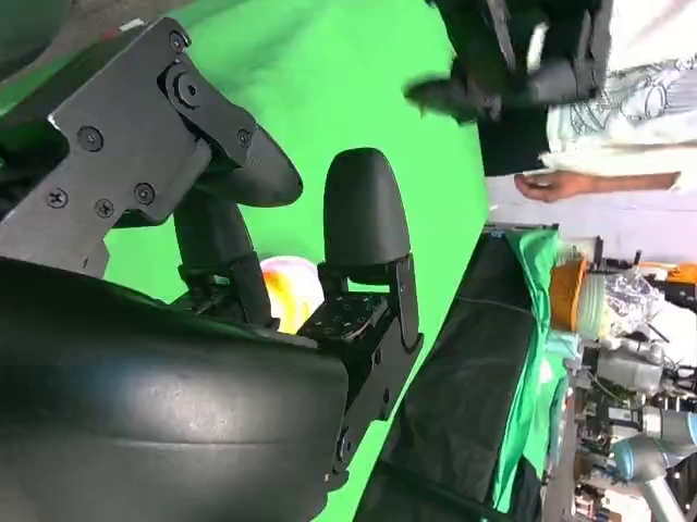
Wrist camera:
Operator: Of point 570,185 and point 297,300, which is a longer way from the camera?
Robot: point 570,185
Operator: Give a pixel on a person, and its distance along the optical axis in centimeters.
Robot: 610,109, 79.1 cm
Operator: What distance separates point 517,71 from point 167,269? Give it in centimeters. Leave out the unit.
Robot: 23.1
